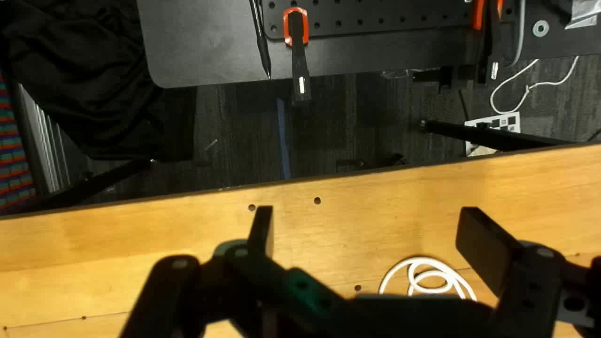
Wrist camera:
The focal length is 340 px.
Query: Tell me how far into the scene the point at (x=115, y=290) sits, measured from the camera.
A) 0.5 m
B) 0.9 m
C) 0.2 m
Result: A) 0.5 m
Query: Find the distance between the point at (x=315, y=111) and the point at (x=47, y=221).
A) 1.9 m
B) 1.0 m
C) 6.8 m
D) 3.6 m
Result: B) 1.0 m
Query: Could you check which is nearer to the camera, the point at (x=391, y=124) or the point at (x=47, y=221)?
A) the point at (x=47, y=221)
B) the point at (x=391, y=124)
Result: A) the point at (x=47, y=221)
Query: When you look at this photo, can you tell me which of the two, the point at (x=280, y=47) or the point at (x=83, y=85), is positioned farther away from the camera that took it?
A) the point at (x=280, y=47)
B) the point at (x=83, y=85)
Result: B) the point at (x=83, y=85)
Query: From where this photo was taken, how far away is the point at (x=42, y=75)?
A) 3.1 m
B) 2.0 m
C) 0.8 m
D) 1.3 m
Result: D) 1.3 m
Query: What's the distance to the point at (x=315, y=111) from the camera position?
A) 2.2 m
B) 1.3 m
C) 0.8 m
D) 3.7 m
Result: B) 1.3 m
